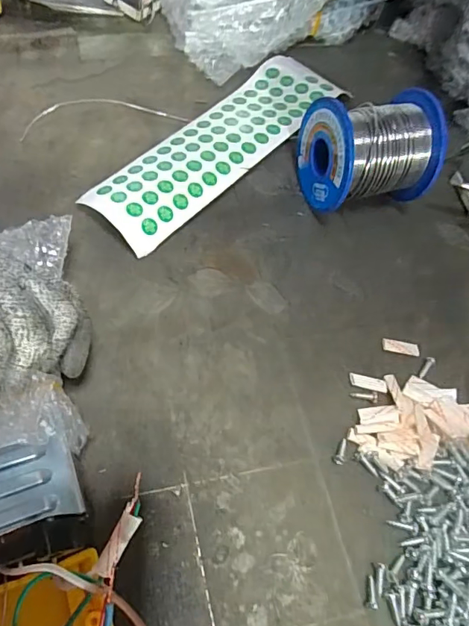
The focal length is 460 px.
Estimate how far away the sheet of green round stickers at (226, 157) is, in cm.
30.7
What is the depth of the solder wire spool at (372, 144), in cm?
28.8
